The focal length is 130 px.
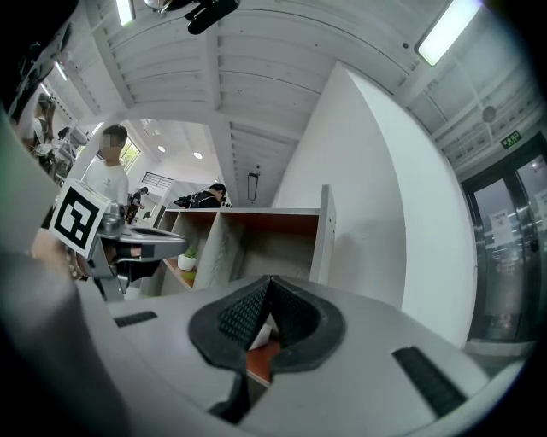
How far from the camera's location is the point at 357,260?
23.8cm

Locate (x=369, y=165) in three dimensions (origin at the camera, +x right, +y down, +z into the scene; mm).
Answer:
(248, -126, 274)

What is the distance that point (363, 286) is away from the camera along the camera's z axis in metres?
0.197

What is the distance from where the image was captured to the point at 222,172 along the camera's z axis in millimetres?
2724

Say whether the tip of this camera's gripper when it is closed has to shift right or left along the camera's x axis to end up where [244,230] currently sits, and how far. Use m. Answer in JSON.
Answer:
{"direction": "left", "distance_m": 0.081}

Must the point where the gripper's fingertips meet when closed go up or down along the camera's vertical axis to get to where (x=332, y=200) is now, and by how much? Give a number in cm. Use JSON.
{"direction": "up", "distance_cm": 7.8}

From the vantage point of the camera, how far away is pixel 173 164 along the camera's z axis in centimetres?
487.6

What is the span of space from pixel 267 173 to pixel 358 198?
259.4 cm

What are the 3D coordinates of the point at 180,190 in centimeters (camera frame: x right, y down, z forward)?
(-276.3, -69.8, 336.0)

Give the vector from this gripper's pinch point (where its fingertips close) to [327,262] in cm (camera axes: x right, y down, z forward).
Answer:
(10.1, 3.0, 9.7)

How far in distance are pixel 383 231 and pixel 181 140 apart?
600.4 centimetres

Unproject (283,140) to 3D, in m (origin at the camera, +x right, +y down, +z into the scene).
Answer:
(0.163, -1.152, 1.850)

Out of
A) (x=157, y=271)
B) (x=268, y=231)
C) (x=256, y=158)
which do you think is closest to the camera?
(x=268, y=231)

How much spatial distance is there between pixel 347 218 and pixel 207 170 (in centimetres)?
630.1

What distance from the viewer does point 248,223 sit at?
1.133 ft

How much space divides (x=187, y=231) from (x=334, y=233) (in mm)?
562

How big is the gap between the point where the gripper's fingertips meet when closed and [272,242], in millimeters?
250

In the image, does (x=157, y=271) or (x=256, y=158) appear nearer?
(x=157, y=271)

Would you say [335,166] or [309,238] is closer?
[309,238]

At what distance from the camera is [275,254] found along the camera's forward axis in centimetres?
33.5

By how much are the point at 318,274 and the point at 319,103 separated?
5.289 ft

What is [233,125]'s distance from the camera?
1.764m

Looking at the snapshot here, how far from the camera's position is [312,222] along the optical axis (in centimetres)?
21.6

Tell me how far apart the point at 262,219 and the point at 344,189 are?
27.6 centimetres

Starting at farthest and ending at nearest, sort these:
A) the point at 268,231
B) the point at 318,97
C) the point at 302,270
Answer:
the point at 318,97
the point at 268,231
the point at 302,270

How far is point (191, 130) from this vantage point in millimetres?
3499
